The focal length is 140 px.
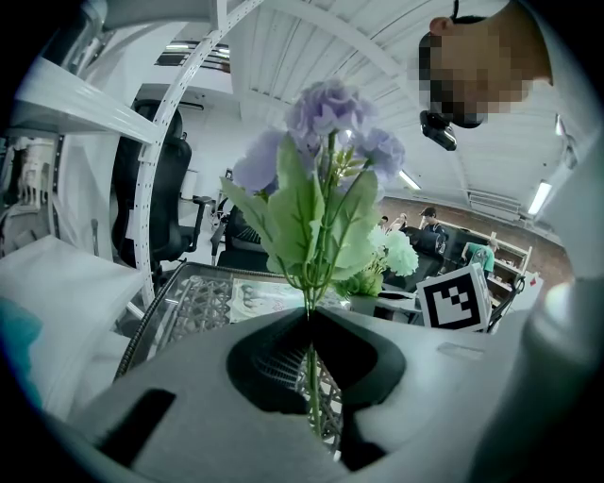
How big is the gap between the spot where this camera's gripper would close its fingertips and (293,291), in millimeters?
367

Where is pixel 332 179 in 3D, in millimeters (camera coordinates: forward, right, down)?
(93, 18, -41)

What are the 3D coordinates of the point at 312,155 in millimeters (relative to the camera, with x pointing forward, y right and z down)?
(85, 4, -55)

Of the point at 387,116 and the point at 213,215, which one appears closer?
the point at 387,116

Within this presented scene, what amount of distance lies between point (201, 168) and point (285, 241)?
4.215 metres

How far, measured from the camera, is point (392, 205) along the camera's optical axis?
456.0 cm

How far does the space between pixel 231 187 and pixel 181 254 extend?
3.062 ft

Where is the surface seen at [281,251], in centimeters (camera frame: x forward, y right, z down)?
(9.7, -1.7, 0.8)

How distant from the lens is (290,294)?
0.428m

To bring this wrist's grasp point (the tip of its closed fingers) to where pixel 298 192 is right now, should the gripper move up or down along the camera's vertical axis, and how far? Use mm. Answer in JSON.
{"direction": "up", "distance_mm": 83}

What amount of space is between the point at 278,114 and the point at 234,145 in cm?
136.1

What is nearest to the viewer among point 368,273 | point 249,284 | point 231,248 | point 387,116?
point 368,273

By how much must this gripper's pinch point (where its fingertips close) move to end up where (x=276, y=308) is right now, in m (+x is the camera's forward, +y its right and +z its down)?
(0.240, -0.085, 0.130)

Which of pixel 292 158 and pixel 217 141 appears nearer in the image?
pixel 292 158

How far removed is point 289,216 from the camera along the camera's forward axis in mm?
93

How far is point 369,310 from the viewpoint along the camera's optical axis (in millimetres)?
188

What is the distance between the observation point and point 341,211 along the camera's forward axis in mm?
95

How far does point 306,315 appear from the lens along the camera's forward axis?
0.324 ft

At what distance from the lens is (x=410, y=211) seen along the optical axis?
13.432ft

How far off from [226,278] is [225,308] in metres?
0.125

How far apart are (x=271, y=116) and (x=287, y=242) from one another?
13.992 ft

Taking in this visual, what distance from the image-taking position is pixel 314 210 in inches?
3.61

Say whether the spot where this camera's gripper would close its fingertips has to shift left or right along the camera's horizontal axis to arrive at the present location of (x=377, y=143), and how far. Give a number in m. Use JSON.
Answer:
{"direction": "right", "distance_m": 0.045}

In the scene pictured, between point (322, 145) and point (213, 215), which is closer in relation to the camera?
point (322, 145)

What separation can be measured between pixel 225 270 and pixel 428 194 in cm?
569.7

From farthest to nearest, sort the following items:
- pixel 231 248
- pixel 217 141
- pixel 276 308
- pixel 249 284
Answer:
pixel 217 141 > pixel 231 248 > pixel 249 284 > pixel 276 308

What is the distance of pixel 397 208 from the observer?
173.04 inches
